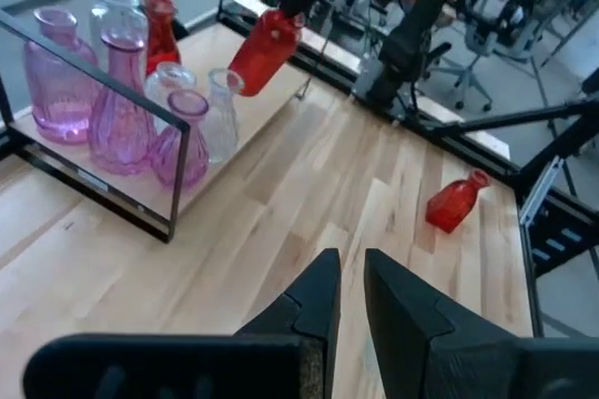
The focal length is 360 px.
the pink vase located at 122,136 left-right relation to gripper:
Left.
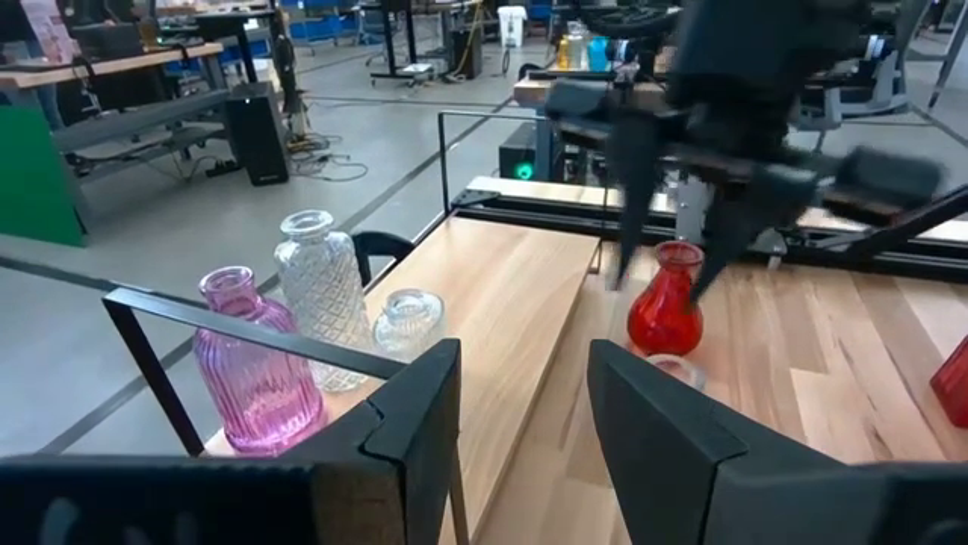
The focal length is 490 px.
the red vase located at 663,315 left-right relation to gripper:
Right.
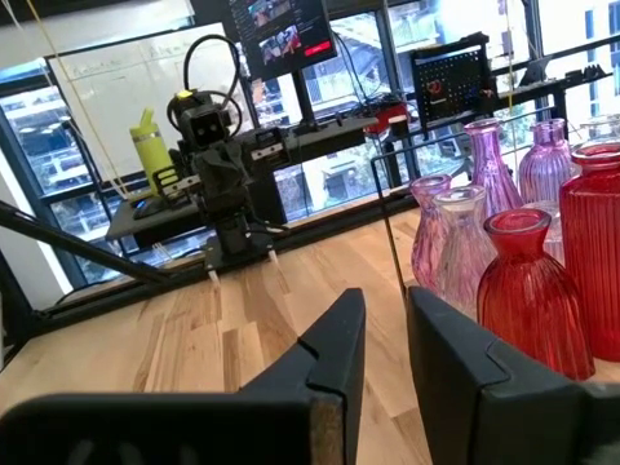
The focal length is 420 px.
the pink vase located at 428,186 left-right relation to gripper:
Right.
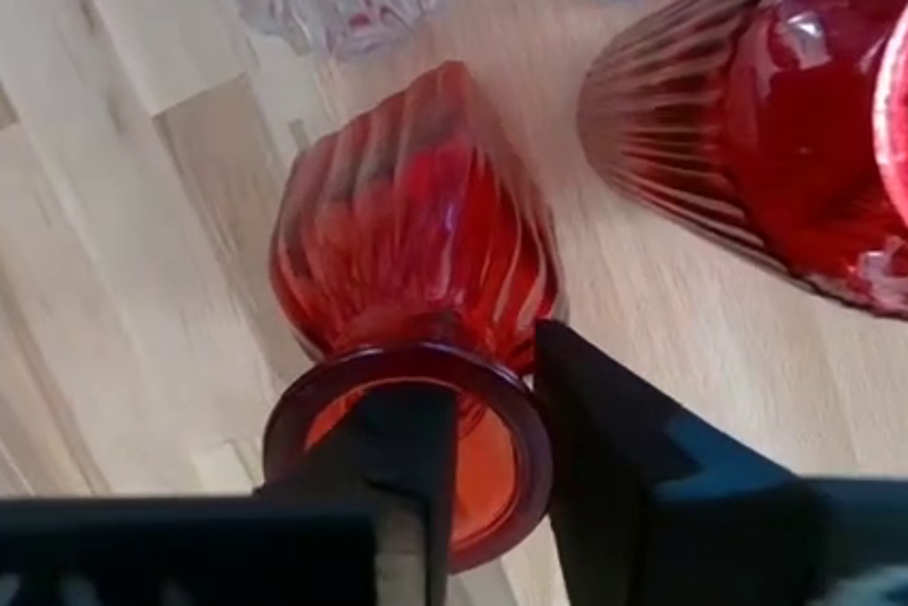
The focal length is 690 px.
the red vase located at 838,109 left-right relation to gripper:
Right.
